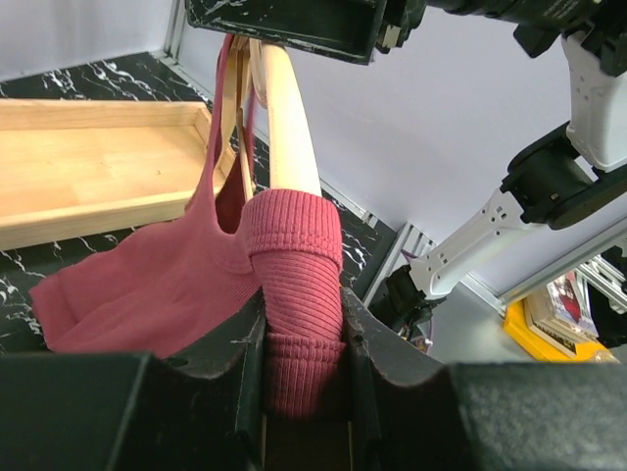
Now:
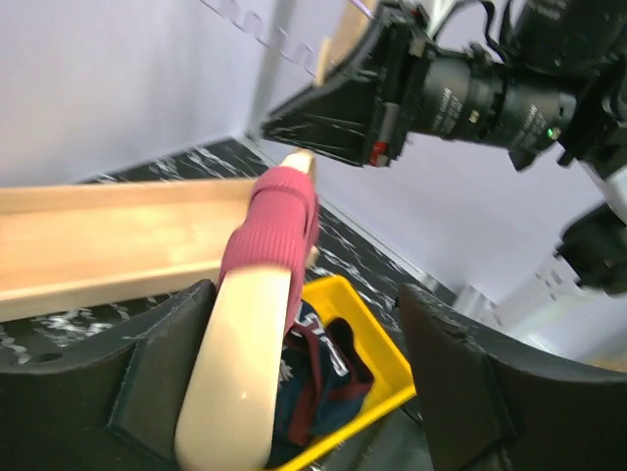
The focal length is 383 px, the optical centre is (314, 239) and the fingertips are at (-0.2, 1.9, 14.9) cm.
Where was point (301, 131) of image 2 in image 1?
[255, 6]
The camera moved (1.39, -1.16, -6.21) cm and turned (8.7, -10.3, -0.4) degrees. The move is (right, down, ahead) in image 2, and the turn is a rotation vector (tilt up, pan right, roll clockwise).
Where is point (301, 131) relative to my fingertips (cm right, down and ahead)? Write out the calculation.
Match in image 1: (255, 6)
Lens distortion: small
Without the rotation = (255, 6) rotated by (-8.7, 10.3, 0.4) degrees = (328, 81)
Disparity in y = 81 − 131 = -50 px
Pixels from centre = 81 − 239 = -158 px
Depth = (focal length × move down − pixels from centre × move ahead) ÷ disparity = (383 × (-1.16) − (-158) × (-6.21)) ÷ (-50) = (-444.28 − 981.18) ÷ (-50) = -1425.46 ÷ (-50) = 28.5 cm
Right of the camera = (x − centre x) × depth ÷ focal length = (301 − 314) × 28.5 ÷ 383 = -1.0 cm
Down from the camera = (y − centre y) × depth ÷ focal length = (131 − 239) × 28.5 ÷ 383 = -8.0 cm
From the fingertips = (right, down, depth) − fingertips = (-1.0, -8.0, 28.5) − (-0.2, 1.9, 14.9) = (-0.8, -9.9, 13.6) cm
Between the fingers? no
